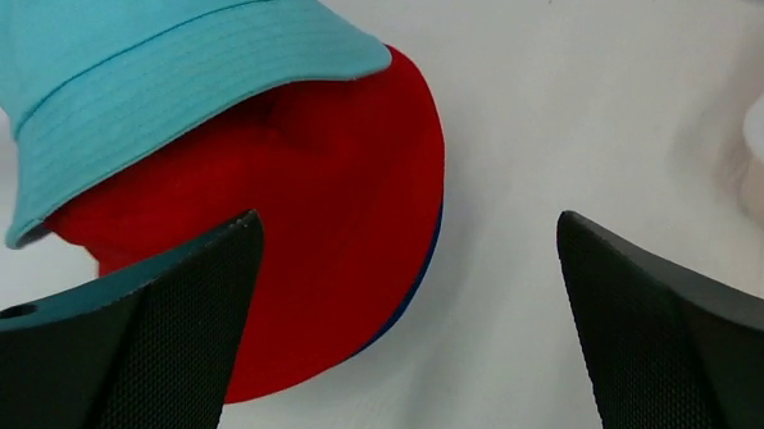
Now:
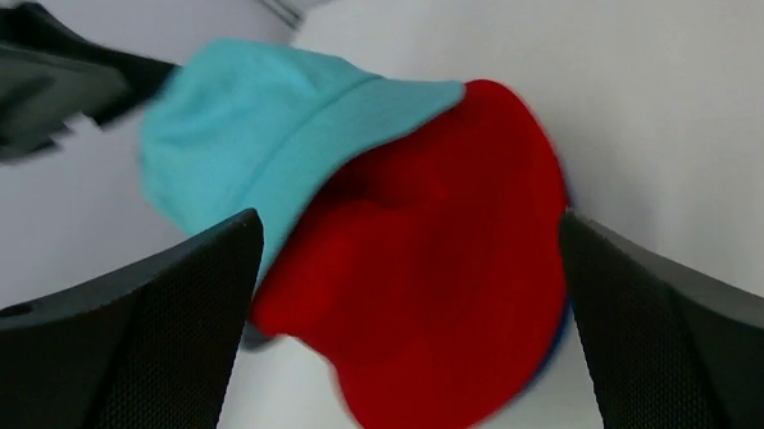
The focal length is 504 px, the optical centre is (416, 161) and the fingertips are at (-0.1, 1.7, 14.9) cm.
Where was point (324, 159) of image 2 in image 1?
[259, 67]
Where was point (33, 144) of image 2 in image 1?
out of view
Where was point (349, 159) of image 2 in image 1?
[290, 81]
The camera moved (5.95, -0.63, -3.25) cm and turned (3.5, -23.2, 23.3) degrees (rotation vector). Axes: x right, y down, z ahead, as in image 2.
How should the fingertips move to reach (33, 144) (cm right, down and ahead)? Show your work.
In image 1: out of view, so can't triangulate
Estimated depth ~ 27.0 cm
Right of the camera ~ -20.8 cm
Down from the camera ~ -0.9 cm
From the fingertips = (right, down, depth) - fingertips = (-20.8, -0.9, 27.0) - (-0.1, 1.7, 14.9) = (-20.7, -2.6, 12.1) cm
If I closed now, would that point be between the fingertips? no
